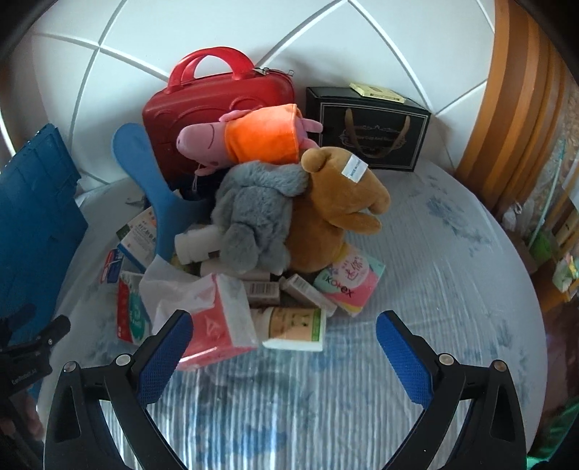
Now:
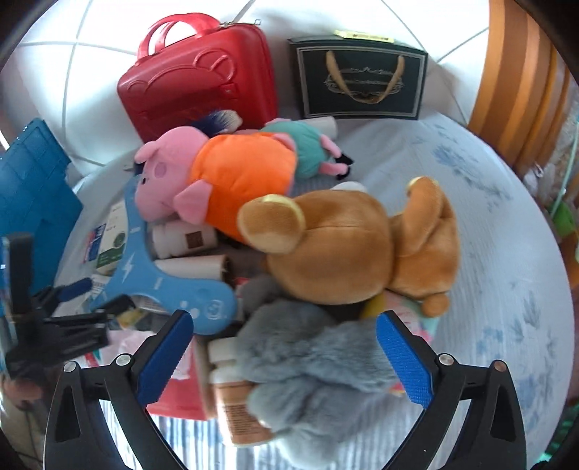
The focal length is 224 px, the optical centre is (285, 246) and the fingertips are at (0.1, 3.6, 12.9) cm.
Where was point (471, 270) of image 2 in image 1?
[454, 307]
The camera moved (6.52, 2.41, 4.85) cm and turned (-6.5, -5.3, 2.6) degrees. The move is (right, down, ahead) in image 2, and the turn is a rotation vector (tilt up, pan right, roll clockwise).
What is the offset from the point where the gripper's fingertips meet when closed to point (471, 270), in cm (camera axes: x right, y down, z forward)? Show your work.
Same point in image 1: (454, 307)
Lens distortion: too large to triangulate
Estimated depth ≈ 21.3 cm
Right of the camera ≈ 24.0 cm
Down from the camera ≈ 3.1 cm
From the fingertips = (right, down, depth) − fingertips = (24.0, 3.1, 21.3) − (0.1, 3.6, 12.9) = (23.9, -0.5, 8.4) cm
If I closed now, would that point be between the fingertips? no
